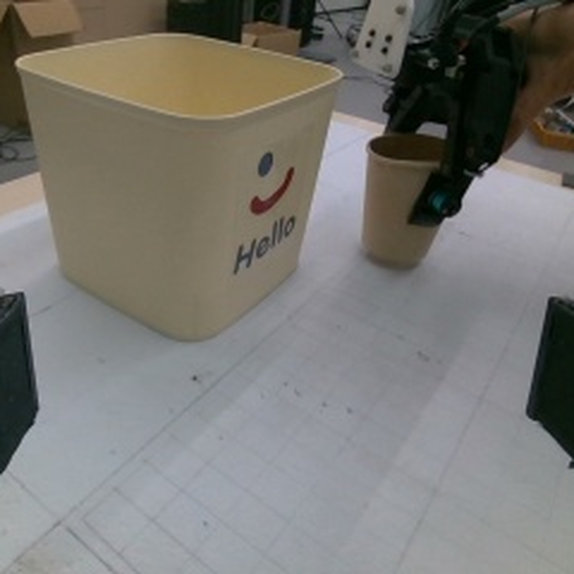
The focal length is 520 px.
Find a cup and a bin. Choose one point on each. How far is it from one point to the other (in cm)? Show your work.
Cup: at (391, 209), depth ~ 38.9 cm
Bin: at (166, 204), depth ~ 27.5 cm
Offset across the image ~ 15.5 cm
Depth offset = 38.9 - 27.5 = 11.4 cm
Distance = sqrt(offset across the image**2 + depth offset**2) = sqrt(15.5**2 + 11.4**2) = 19.2 cm
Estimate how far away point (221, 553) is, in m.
0.221
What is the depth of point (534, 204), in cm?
55.8
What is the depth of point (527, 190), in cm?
59.1
